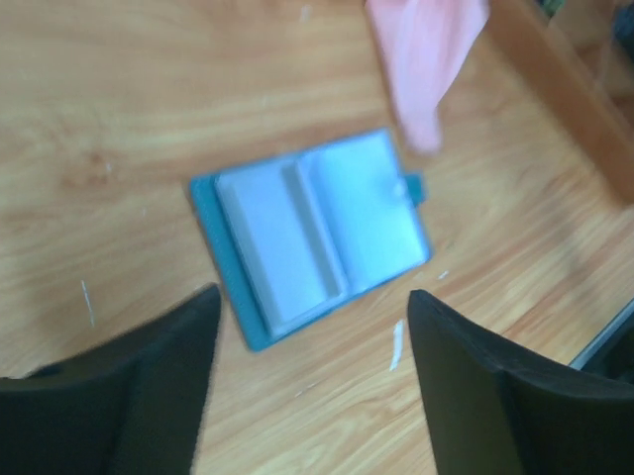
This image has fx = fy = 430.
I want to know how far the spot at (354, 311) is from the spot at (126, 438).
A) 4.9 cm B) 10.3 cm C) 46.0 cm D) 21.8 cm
D)

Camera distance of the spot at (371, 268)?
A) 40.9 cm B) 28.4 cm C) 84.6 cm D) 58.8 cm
B)

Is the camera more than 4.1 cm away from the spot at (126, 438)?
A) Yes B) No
A)

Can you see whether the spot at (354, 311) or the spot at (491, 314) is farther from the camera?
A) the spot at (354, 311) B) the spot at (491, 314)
B)

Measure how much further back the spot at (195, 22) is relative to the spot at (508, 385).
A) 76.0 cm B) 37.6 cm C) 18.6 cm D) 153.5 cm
C)

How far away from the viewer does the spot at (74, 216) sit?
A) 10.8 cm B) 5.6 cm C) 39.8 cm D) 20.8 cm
D)

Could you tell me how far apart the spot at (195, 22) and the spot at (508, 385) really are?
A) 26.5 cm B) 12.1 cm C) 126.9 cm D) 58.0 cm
A)

